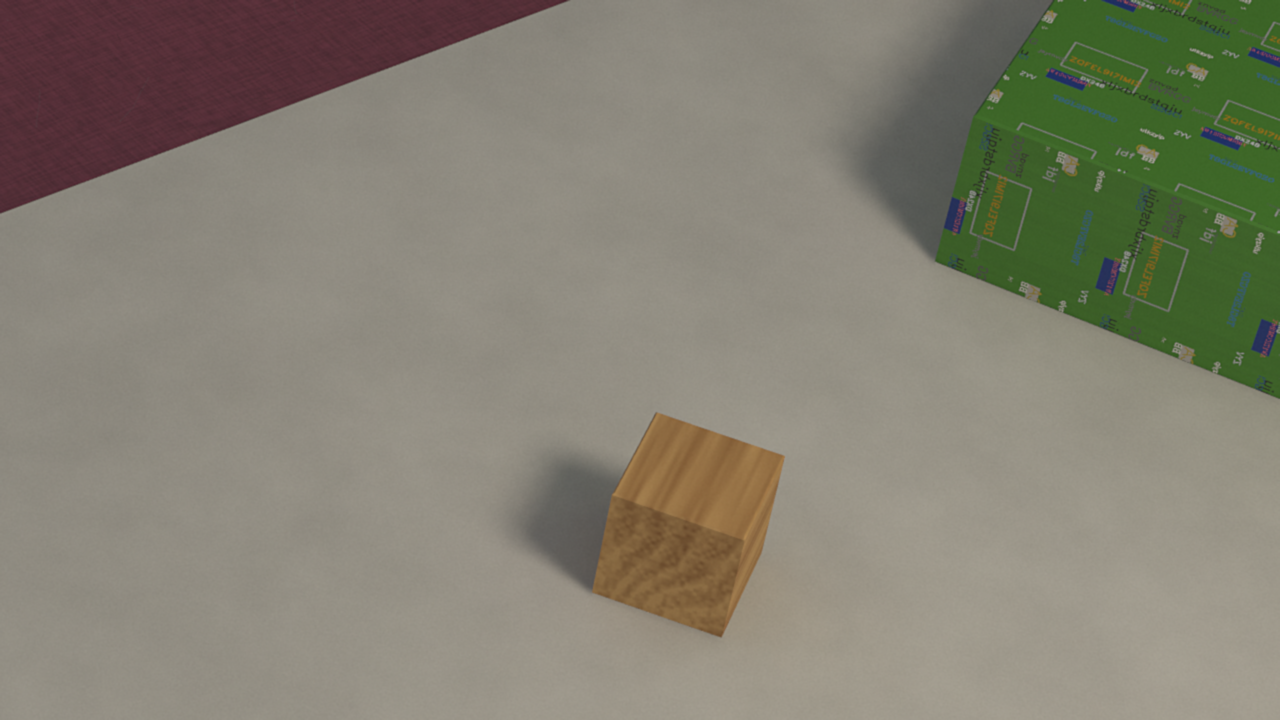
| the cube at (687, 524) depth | 101.7 centimeters. |
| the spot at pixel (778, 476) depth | 104.3 centimeters. |
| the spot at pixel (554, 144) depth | 120.0 centimeters. |
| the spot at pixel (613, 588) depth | 104.0 centimeters. |
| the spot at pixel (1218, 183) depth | 113.8 centimeters. |
